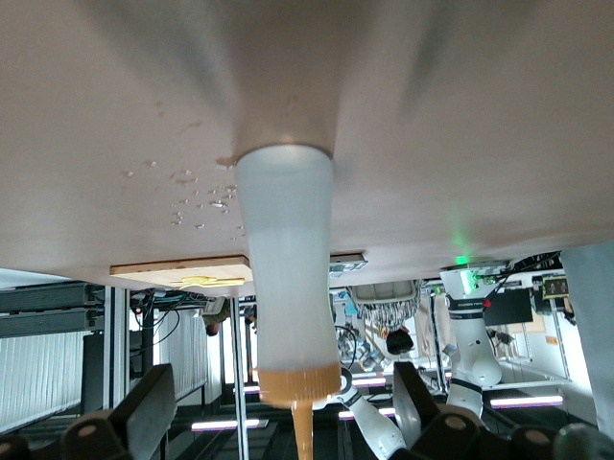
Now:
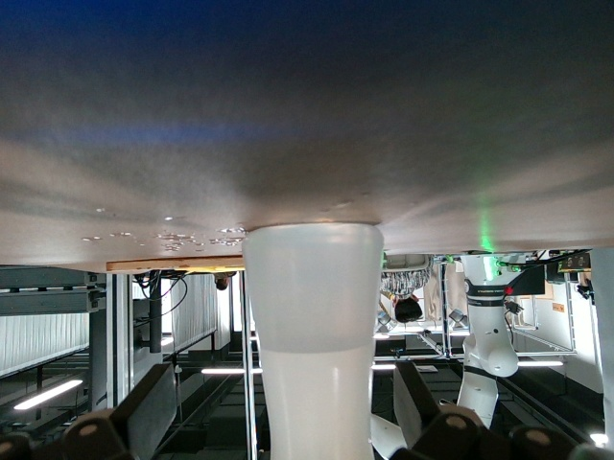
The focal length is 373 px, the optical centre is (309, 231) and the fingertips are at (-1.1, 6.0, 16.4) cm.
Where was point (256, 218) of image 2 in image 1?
[241, 137]
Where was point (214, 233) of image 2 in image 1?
[212, 170]
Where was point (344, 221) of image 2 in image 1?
[306, 144]
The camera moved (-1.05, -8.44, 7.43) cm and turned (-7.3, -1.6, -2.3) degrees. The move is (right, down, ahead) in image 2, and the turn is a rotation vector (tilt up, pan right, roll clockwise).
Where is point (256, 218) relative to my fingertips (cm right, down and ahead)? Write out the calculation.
Match in image 1: (241, 137)
Lens distortion: small
With the camera's turn undone = (241, 137) rotated by (7.3, 1.6, 2.3) degrees = (254, 82)
Disparity in y = 82 − 218 = -136 px
Pixels from centre = 82 − 231 = -149 px
Depth = (focal length × move down − pixels from centre × move ahead) / disparity = (373 × (-8.44) − (-149) × 7.43) / (-136) = (-3148.12 − (-1107.07)) / (-136) = -2041.05 / (-136) = 15.0 cm
Right of the camera = (x − centre x) × depth / focal length = (256 − 309) × 15.0 / 373 = -2.1 cm
Down from the camera = (y − centre y) × depth / focal length = (218 − 231) × 15.0 / 373 = -0.5 cm
Offset = (right, down, depth) − fingertips = (-2.1, -0.5, 15.0) − (-1.1, 6.0, 16.4) = (-1.0, -6.5, -1.4) cm
Between the fingers? no
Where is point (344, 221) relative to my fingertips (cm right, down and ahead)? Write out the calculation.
Match in image 1: (306, 144)
Lens distortion: small
With the camera's turn undone = (306, 144) rotated by (7.3, 1.6, 2.3) degrees = (321, 92)
Disparity in y = 92 − 221 = -129 px
Pixels from centre = 92 − 231 = -139 px
Depth = (focal length × move down − pixels from centre × move ahead) / disparity = (373 × (-8.44) − (-139) × 7.43) / (-129) = (-3148.12 − (-1032.77)) / (-129) = -2115.35 / (-129) = 16.4 cm
Right of the camera = (x − centre x) × depth / focal length = (344 − 309) × 16.4 / 373 = 1.5 cm
Down from the camera = (y − centre y) × depth / focal length = (221 − 231) × 16.4 / 373 = -0.4 cm
Offset = (right, down, depth) − fingertips = (1.5, -0.4, 16.4) − (-1.1, 6.0, 16.4) = (2.6, -6.4, 0.0) cm
Between the fingers? no
